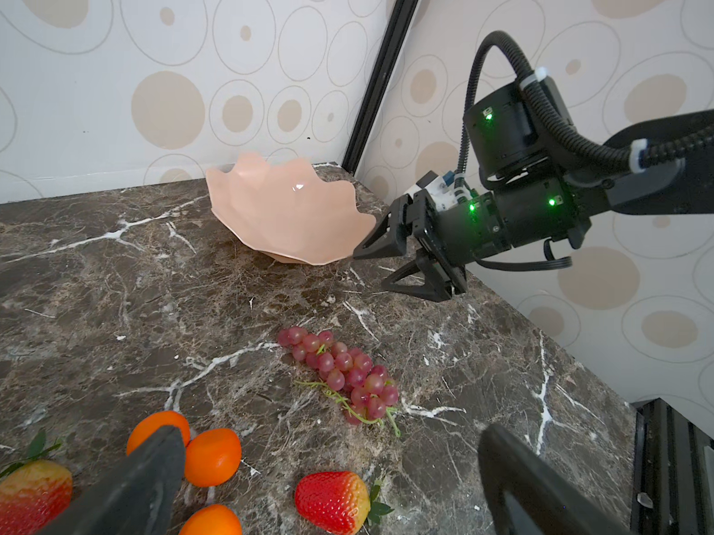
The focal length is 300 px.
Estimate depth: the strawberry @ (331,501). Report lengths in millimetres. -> 237 mm from the camera.
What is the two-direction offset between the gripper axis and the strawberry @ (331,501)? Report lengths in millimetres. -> You'd go 3 mm right and 170 mm down.
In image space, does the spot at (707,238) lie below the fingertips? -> No.
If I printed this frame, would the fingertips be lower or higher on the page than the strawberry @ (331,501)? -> The fingertips are higher in the frame.
